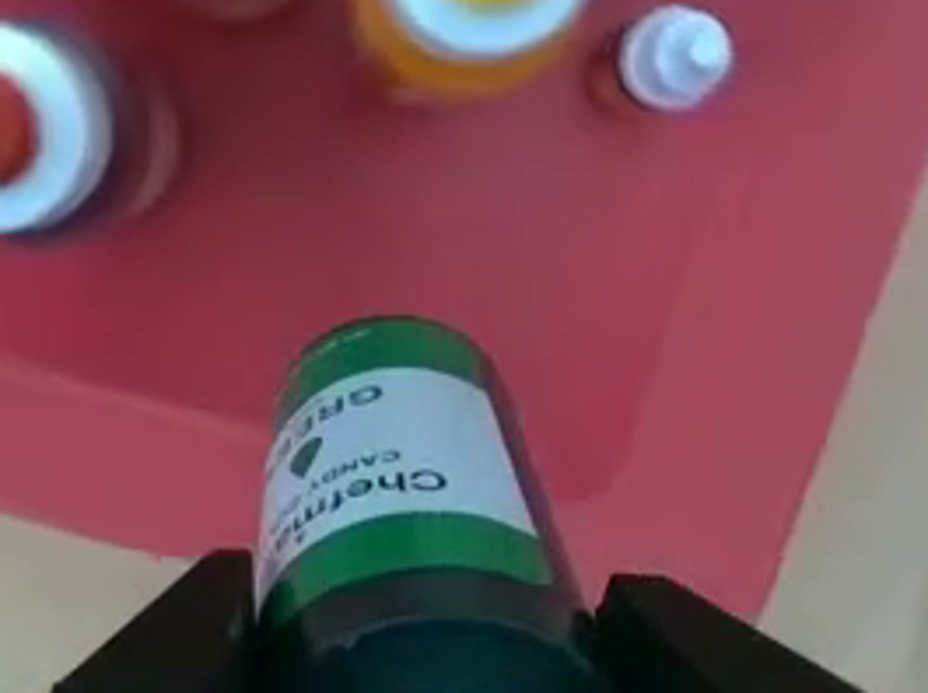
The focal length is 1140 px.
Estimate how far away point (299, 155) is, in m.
0.265
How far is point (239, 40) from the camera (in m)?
0.260
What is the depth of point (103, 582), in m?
0.280
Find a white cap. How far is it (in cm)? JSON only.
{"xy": [674, 54], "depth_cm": 20.7}
